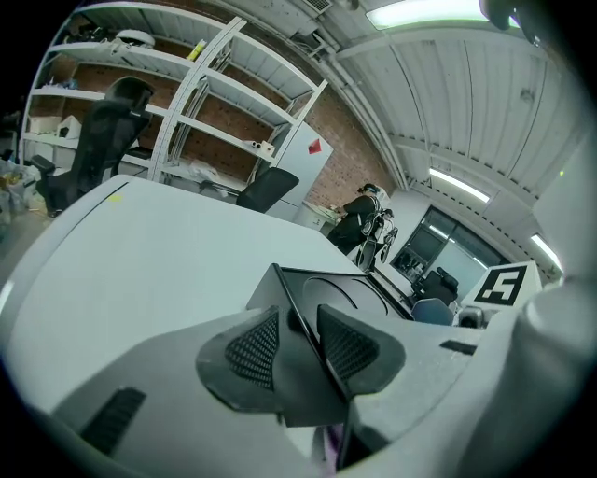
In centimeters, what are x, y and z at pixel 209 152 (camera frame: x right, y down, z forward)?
(-116.5, -109.1, 146.7)

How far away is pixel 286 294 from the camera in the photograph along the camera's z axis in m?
0.113

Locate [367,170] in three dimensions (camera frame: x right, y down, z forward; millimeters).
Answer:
(1644, -1642, 3067)

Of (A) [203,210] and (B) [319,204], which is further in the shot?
(B) [319,204]

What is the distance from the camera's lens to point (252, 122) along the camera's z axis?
149.5 cm

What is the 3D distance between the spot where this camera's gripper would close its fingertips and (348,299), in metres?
0.063

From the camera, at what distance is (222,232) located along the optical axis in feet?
0.947

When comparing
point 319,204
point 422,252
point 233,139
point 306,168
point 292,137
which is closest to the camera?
point 233,139

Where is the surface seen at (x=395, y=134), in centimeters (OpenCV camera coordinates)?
(210.6, -227.2, 235.6)

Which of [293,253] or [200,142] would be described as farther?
[200,142]

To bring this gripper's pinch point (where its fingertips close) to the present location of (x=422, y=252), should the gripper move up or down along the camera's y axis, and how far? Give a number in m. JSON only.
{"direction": "down", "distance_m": 0.406}

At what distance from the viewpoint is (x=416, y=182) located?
360.9 cm

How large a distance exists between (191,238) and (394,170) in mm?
4468

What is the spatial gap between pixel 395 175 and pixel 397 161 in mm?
947

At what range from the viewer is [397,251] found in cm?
401.3

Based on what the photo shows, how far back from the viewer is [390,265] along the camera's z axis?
4.231 m

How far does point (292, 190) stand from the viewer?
1.691m

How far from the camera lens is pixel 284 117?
109.3 centimetres

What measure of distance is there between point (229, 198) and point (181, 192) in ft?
3.627

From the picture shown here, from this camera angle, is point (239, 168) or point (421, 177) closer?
point (239, 168)

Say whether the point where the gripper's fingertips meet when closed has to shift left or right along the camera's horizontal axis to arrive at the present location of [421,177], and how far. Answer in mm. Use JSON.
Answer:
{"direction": "right", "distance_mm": 3524}

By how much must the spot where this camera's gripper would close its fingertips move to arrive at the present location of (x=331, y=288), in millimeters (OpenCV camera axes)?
(27, 4, 43)

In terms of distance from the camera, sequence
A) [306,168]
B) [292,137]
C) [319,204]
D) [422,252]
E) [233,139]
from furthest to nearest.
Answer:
[422,252] > [319,204] > [306,168] > [292,137] > [233,139]

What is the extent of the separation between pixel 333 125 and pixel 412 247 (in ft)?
13.629

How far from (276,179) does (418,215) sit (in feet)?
15.420

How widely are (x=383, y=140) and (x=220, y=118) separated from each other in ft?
9.581

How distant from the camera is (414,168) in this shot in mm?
3064
